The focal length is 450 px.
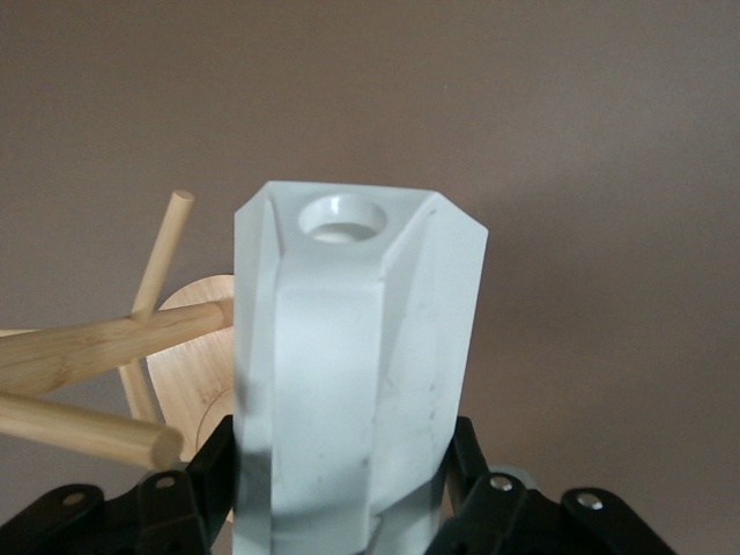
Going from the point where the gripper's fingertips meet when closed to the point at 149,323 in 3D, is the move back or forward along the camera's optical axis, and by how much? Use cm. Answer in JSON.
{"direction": "forward", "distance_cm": 8.1}

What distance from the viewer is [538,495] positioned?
0.375ft

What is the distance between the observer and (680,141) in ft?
1.266

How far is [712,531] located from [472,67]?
45.4cm

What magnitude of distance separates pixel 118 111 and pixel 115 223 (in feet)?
0.311

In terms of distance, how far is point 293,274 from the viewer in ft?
0.308

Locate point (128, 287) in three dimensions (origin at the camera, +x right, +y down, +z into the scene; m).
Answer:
(-0.207, 0.004, 0.377)

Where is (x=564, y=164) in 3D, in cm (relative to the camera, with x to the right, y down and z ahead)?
(16.5, -10.1, 38.4)

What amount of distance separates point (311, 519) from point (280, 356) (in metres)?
0.042

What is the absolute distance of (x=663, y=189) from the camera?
0.386 metres

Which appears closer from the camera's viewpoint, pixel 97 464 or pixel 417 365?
pixel 417 365

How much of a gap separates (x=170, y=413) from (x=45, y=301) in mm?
143

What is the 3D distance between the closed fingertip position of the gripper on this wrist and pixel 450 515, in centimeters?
6.3

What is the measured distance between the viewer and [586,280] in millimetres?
385

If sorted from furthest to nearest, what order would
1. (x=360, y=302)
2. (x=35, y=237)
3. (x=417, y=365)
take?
1. (x=35, y=237)
2. (x=417, y=365)
3. (x=360, y=302)

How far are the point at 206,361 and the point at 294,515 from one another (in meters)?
0.290

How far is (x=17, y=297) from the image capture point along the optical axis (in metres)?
0.374

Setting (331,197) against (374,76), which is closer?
(331,197)

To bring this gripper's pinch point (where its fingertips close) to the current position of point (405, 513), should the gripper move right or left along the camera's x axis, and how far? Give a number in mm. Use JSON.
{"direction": "right", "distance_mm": 19}

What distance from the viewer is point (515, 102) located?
0.383m

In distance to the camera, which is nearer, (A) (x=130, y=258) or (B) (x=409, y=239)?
(B) (x=409, y=239)

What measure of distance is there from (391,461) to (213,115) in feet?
1.150

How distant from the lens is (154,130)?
376mm

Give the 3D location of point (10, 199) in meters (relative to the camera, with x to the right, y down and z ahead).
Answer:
(-0.305, -0.070, 0.373)

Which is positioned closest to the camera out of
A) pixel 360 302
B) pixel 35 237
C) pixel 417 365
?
pixel 360 302

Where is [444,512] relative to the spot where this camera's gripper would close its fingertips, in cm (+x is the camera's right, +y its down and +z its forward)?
(4.1, 3.6, 2.7)

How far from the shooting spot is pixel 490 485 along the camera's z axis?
0.365ft
